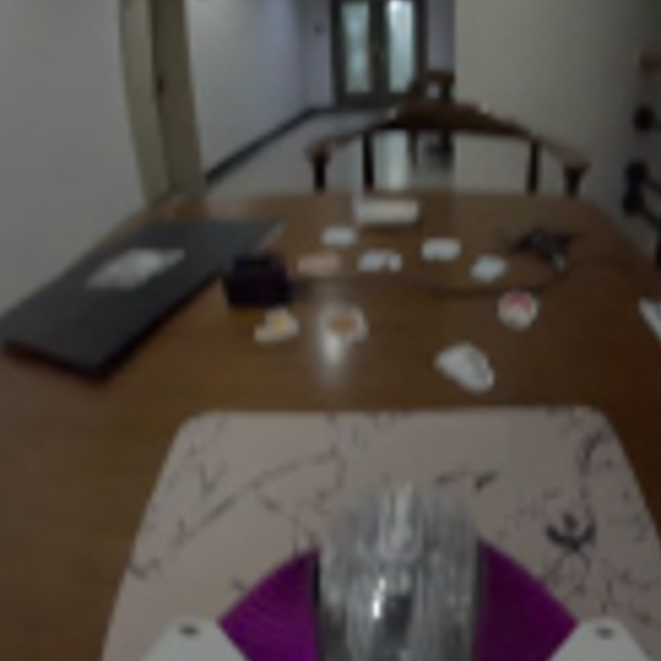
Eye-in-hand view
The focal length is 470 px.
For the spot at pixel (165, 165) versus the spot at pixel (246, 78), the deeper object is the spot at pixel (246, 78).
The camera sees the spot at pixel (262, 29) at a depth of 4.52 m.
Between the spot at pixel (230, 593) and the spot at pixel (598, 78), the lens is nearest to the spot at pixel (230, 593).
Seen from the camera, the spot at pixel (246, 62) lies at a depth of 4.33 m.
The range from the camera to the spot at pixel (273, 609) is 0.11 m.
